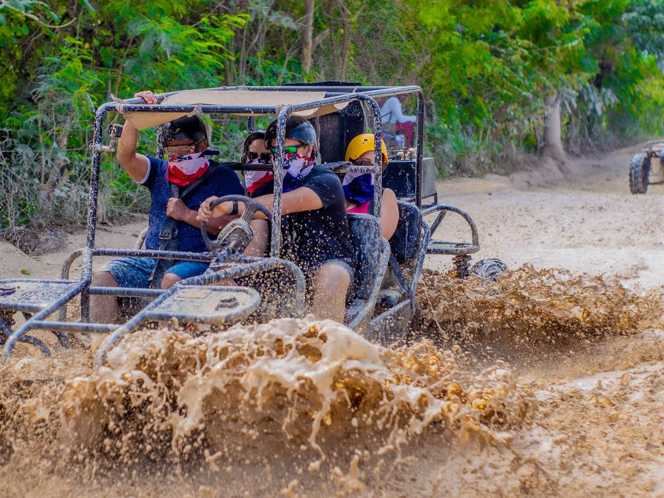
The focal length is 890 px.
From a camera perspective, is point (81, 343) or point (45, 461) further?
point (81, 343)

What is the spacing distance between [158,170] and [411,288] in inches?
66.8

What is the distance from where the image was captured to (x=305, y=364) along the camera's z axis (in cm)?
328

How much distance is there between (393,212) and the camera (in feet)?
17.2

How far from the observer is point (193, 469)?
129 inches

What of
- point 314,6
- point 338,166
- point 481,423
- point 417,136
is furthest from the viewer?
point 314,6

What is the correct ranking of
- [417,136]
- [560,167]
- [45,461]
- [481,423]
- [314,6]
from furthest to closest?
[560,167] → [314,6] → [417,136] → [481,423] → [45,461]

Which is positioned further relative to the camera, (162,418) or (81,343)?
(81,343)

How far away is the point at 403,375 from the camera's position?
3512mm

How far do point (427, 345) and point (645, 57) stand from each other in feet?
73.2

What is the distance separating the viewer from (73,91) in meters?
8.90

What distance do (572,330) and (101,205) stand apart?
5.70 metres

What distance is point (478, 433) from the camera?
11.8 ft

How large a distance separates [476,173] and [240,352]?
16137 mm

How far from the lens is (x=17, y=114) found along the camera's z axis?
30.1 feet

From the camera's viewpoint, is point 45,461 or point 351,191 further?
point 351,191

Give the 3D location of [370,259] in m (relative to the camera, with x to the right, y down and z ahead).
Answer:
(0.21, 0.05, 4.83)

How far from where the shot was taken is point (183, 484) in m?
3.17

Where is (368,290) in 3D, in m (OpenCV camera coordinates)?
(0.20, 0.23, 4.82)

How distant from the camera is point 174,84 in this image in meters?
9.92

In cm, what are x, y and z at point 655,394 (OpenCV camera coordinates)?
(161, 72, 452)

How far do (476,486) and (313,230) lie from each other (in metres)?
1.77

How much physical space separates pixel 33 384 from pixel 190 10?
8345 mm
